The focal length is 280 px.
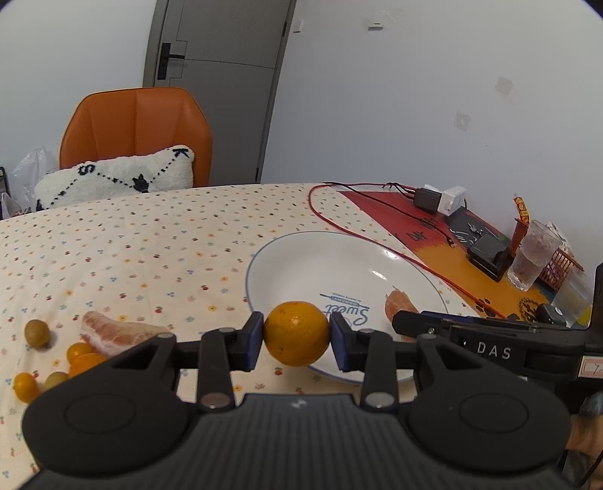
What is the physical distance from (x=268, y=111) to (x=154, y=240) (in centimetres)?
174.6

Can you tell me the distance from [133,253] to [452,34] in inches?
43.93

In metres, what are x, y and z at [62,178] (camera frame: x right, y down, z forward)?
(-0.598, -0.186, 0.505)

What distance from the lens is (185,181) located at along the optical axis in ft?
2.425

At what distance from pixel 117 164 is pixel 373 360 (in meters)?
0.784

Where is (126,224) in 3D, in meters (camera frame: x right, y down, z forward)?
(-0.240, -0.038, 0.340)

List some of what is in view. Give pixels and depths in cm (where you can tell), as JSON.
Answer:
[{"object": "wedge", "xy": [397, 305], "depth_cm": 21.5}, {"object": "dotted cloth", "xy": [150, 245], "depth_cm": 31.6}, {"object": "red cable", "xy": [377, 241]}, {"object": "white plate", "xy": [301, 260], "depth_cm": 31.9}, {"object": "orange", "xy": [296, 333], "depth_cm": 13.3}]

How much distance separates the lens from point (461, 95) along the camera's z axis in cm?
70.3

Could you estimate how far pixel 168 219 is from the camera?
1.222 ft

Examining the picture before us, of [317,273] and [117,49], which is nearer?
[317,273]

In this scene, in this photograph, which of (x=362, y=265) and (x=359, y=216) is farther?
(x=359, y=216)

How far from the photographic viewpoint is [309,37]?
1.298 meters

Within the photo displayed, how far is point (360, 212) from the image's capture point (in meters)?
0.515

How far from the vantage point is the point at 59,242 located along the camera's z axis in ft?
0.897

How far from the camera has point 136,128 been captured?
70.1 centimetres

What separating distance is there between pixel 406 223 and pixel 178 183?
0.600 m

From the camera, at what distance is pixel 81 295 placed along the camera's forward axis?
0.730 feet

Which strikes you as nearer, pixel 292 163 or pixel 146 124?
pixel 146 124
